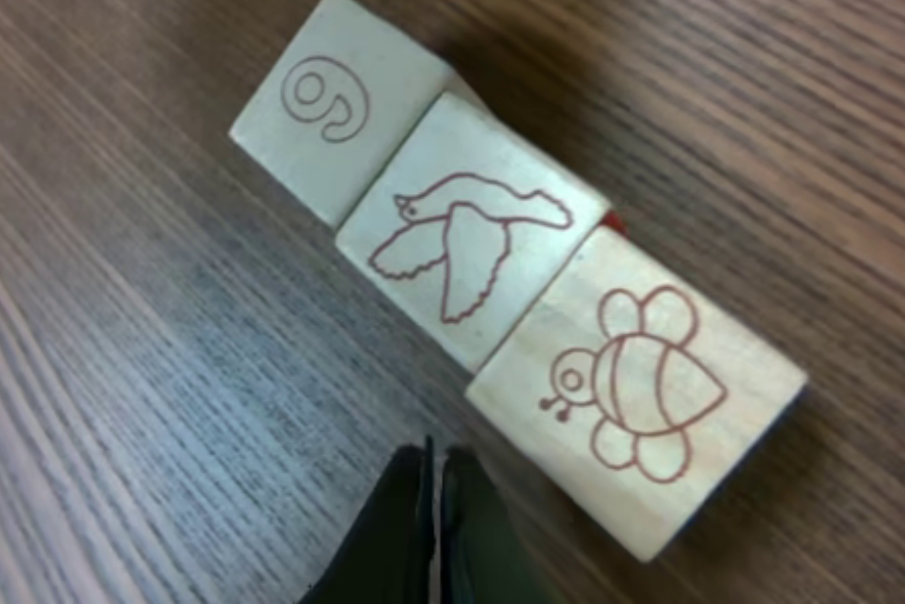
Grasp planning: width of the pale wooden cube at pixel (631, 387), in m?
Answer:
0.030 meters.
